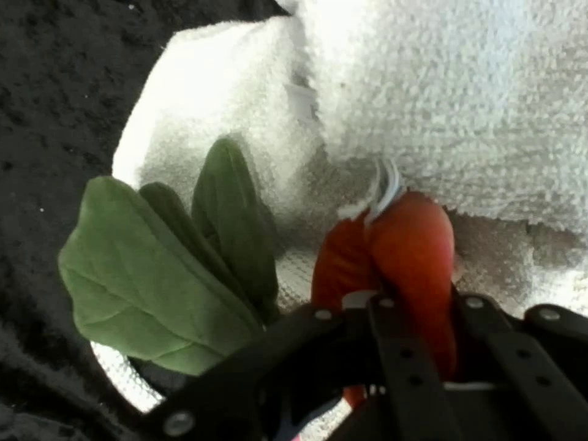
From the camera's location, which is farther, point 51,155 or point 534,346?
point 51,155

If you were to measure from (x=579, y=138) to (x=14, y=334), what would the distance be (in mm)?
275

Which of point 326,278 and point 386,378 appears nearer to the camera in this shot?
point 386,378

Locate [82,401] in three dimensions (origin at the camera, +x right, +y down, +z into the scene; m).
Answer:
(-0.121, 0.104, 0.266)

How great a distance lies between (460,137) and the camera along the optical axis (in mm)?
125

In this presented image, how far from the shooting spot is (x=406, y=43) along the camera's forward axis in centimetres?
11.9

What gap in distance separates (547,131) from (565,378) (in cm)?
7.2

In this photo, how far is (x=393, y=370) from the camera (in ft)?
0.295

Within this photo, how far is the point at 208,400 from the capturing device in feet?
0.294

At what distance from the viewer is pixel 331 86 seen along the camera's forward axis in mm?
123

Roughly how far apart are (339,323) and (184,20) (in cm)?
15.5

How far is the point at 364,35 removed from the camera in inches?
4.75

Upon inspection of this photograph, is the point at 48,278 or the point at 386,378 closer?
the point at 386,378

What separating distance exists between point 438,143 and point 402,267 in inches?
1.43

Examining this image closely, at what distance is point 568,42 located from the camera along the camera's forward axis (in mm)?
123

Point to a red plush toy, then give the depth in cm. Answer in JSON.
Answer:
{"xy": [413, 239], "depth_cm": 12.3}

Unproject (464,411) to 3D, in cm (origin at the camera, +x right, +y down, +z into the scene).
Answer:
(3.4, 3.8, 8.6)

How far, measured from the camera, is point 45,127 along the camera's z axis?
0.216m
